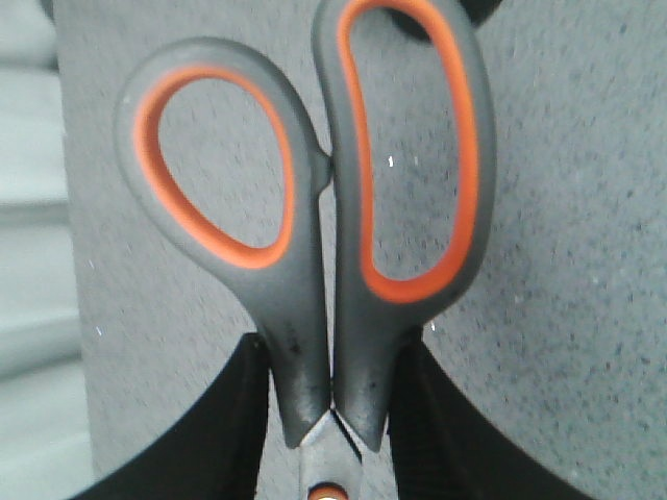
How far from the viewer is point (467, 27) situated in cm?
10.4

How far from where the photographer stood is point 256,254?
10.9 centimetres

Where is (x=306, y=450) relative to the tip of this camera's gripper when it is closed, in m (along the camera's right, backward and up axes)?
(-0.006, -0.002, -0.018)

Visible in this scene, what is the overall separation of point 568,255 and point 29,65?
21.04 inches

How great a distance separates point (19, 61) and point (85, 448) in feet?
1.272

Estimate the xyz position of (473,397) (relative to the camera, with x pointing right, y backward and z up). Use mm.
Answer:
(84, -312, -102)

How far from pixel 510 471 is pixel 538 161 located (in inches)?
10.09

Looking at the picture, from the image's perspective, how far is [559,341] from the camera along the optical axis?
0.289 m

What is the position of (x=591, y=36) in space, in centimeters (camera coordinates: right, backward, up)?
(14.0, -28.3, 10.5)

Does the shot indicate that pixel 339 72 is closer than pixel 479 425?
No

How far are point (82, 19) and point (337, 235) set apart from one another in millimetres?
503

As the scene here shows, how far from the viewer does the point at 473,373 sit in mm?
312

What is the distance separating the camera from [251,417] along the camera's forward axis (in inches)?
3.29

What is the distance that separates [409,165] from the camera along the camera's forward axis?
334 mm

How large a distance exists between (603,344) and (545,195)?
0.086 metres

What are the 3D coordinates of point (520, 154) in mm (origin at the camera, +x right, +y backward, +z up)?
(108, -300, 43)

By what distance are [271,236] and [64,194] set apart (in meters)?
0.256

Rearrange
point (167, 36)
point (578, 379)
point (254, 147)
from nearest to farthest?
point (578, 379) → point (254, 147) → point (167, 36)

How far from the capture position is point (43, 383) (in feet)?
1.530

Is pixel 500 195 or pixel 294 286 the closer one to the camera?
pixel 294 286

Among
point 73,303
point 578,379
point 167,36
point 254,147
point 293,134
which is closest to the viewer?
point 293,134

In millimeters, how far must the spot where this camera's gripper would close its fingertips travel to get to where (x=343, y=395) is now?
5

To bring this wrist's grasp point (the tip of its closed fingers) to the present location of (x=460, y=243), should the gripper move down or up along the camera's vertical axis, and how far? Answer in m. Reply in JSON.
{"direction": "up", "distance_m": 0.030}

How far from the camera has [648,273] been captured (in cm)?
26.8

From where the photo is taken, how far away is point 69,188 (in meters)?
0.508

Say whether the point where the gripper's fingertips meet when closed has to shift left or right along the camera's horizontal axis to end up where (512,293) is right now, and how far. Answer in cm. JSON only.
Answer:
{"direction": "right", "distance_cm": 10.4}

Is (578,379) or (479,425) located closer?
(479,425)
